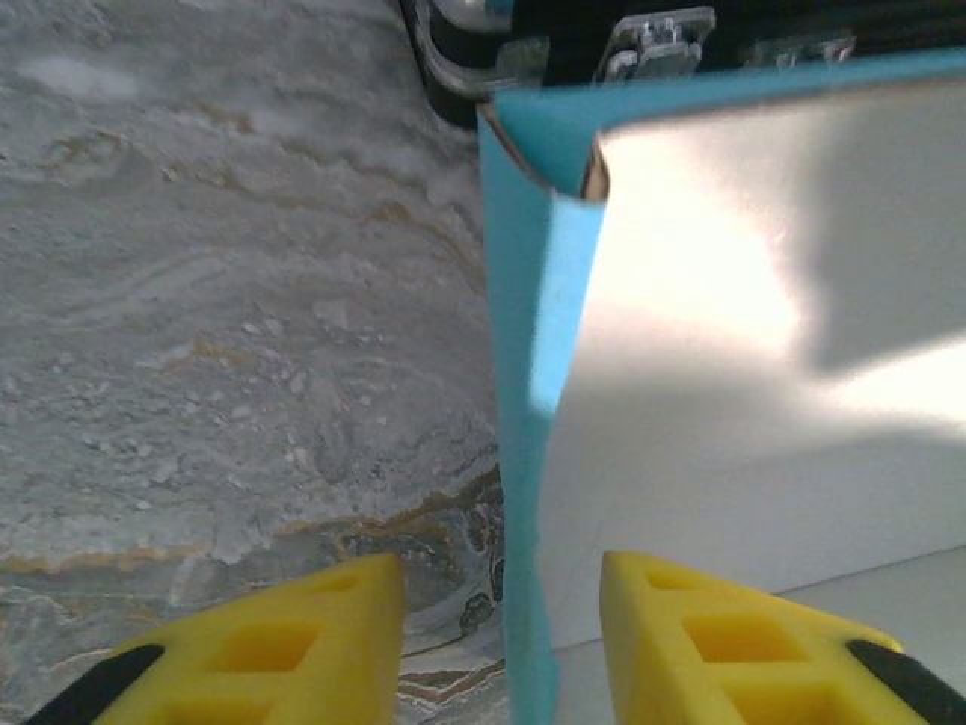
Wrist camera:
In this photo, with respect to the case near [477, 49], does the latch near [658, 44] appear left or right?
Answer: right
Say the robot moves its gripper 10 cm forward in the direction it's pointing. Would the fingertips end up short of where they'd be level with the case near [477, 49]? Yes or no?
Answer: no
If the gripper were moved 7 cm forward, would its fingertips pass beyond the latch? Yes or no?
Answer: no
Which vertical image direction should the gripper follow to keep its distance from the case near [477, 49]?
Answer: down
